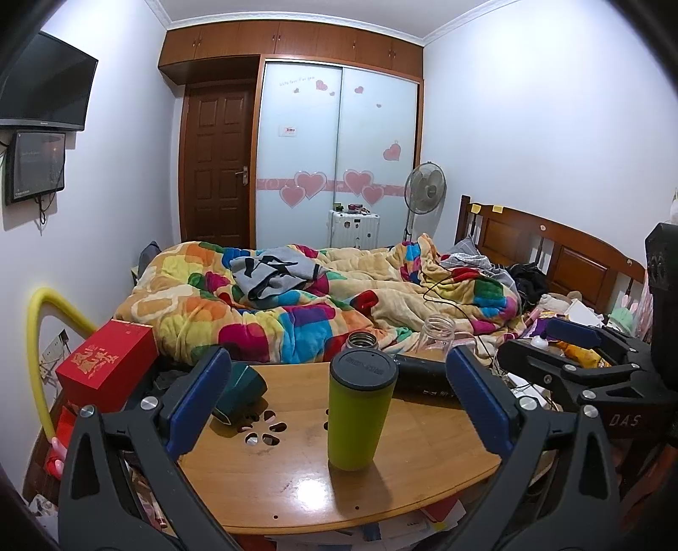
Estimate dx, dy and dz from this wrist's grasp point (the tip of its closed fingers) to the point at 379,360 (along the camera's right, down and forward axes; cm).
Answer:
(4.0, 5.1, 11.6)

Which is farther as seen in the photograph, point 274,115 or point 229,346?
point 274,115

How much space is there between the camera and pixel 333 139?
82.21 inches

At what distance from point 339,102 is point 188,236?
2148 mm

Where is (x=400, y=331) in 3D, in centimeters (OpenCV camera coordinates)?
(19.1, 18.0, 79.4)

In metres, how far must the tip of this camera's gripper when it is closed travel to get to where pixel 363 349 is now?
0.140

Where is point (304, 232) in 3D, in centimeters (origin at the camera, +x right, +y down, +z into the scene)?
(-31.4, -37.9, 233.4)

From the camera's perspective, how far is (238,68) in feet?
5.977

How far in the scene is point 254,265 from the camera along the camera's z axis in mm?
955

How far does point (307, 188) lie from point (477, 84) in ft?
5.559

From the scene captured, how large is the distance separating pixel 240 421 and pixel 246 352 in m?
0.288

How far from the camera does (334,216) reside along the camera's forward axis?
1915 millimetres

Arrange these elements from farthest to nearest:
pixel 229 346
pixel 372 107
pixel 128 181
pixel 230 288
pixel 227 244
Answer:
1. pixel 227 244
2. pixel 372 107
3. pixel 128 181
4. pixel 230 288
5. pixel 229 346

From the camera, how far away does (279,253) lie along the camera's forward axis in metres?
1.084

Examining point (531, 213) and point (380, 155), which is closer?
point (531, 213)

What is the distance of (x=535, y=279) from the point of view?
96.9 cm

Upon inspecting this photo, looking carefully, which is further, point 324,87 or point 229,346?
point 324,87

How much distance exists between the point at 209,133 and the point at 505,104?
2748mm

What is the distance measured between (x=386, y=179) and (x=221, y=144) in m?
1.782

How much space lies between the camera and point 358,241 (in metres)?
1.993

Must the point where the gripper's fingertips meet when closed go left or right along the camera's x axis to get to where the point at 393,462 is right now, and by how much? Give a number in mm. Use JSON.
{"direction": "right", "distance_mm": 76}

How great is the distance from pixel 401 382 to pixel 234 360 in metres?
0.424

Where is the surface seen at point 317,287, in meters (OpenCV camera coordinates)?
(-0.082, 0.050, 0.952)

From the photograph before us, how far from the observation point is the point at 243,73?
6.380ft

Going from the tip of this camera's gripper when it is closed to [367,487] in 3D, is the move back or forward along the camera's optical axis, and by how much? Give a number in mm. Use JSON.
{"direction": "forward", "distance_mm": 121}

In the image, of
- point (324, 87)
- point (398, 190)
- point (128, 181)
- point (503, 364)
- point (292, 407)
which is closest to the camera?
point (503, 364)

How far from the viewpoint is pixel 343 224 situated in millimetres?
1923
